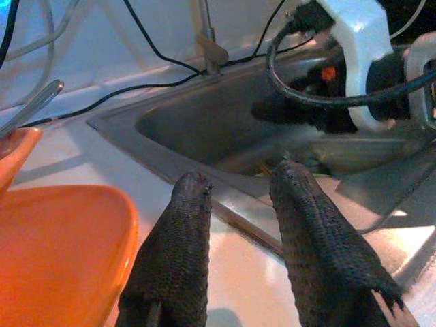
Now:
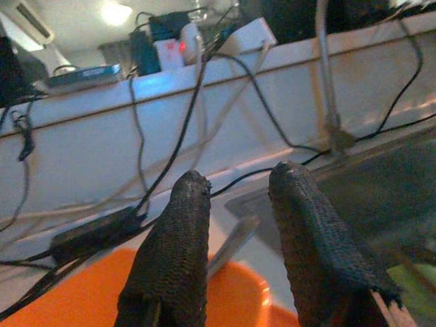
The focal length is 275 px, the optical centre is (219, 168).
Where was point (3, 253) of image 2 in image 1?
out of view
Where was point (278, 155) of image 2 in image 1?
[153, 73]
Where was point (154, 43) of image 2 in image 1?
out of view
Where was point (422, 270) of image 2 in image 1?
hidden
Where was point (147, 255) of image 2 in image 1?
on the gripper
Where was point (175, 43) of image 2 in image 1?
out of view
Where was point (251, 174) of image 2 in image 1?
[123, 91]
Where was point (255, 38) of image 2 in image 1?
out of view
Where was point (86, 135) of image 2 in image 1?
out of view
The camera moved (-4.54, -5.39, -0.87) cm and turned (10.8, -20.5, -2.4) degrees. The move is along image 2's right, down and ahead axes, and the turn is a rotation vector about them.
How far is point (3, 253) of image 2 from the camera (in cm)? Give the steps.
Match in image 1: out of view, so can't triangulate
Depth ~ 41.9 cm
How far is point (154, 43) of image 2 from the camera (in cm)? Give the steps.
Match in image 1: out of view, so can't triangulate
Depth ~ 49.4 cm
